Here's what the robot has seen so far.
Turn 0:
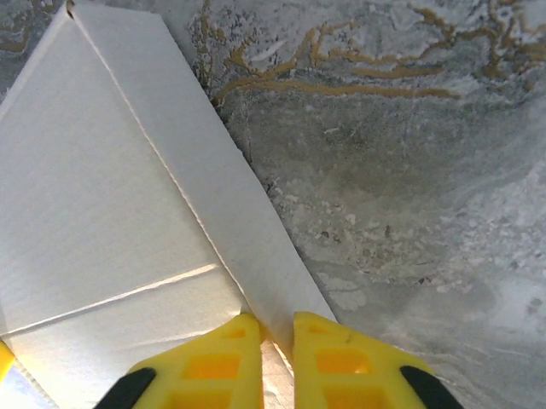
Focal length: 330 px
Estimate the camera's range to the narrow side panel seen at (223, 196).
About 0.092 meters
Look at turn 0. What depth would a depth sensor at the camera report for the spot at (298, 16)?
About 0.080 meters
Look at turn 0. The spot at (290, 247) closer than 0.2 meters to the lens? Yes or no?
Yes
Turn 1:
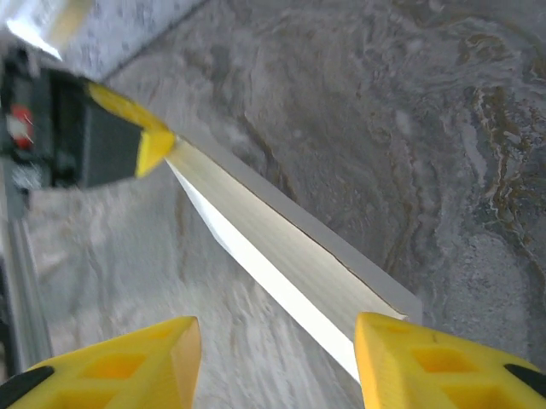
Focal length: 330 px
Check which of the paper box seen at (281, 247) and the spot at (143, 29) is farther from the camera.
The spot at (143, 29)
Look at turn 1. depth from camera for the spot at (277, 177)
About 0.366 meters
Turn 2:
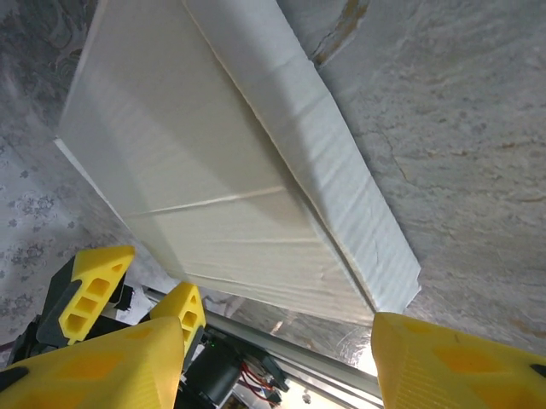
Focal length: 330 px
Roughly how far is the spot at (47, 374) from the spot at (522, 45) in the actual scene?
About 0.114 meters
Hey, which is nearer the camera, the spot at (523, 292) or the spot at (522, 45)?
The spot at (522, 45)
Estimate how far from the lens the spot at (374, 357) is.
About 0.092 meters
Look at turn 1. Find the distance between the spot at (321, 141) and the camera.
About 0.369 meters
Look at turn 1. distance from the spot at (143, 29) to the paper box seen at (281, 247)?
About 0.574 meters
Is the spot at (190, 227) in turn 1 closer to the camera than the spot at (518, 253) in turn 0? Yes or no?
No
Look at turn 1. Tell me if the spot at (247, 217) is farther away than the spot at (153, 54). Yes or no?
No
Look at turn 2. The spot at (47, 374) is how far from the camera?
About 0.063 meters
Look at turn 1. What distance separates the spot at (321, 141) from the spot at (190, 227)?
About 0.175 meters
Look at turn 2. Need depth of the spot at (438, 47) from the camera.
About 0.076 meters
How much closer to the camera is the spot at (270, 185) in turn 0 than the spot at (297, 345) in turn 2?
0.177 meters
